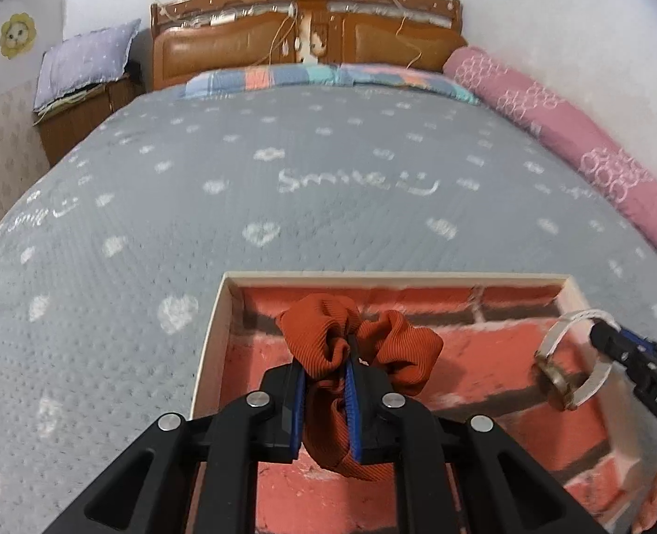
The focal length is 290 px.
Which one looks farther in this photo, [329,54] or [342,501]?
[329,54]

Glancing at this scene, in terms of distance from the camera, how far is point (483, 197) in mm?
386

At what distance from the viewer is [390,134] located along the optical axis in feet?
1.81

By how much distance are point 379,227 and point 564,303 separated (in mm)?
224

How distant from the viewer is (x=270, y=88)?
2.950 feet

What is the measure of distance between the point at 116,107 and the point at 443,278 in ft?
5.21

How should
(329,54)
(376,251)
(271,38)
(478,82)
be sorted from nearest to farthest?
(376,251) < (478,82) < (271,38) < (329,54)

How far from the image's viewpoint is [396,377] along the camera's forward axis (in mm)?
113

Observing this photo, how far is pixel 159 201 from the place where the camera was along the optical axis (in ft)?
1.12

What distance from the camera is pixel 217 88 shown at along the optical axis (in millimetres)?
883

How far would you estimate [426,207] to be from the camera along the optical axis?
34.8cm

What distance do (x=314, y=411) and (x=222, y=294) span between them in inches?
4.73

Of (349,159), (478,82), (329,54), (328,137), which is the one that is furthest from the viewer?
(329,54)

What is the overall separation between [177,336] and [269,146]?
1.250 ft

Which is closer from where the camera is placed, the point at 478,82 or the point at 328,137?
the point at 328,137

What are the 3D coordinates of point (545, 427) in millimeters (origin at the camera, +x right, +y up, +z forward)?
(168, -121, 148)

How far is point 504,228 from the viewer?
330 millimetres

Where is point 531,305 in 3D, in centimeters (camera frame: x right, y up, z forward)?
(20.2, -3.7, 23.3)

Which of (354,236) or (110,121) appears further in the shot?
(110,121)

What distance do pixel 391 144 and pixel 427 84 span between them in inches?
32.53

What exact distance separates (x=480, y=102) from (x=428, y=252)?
120.6 cm

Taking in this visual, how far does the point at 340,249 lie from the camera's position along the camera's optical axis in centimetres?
27.8

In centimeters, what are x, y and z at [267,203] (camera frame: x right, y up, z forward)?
(-7.3, 7.6, 33.4)
